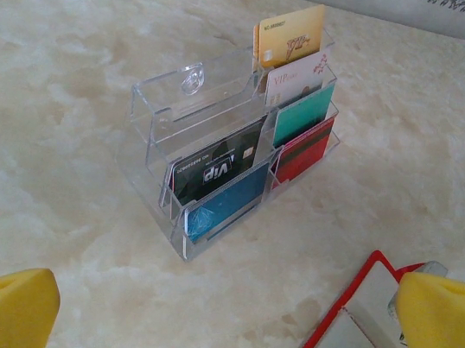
jaw tips to the white credit card at column 294, row 79 forward along the tool axis ... 22.0 cm
the white credit card at column 294, row 79 left-right relation to gripper ... right
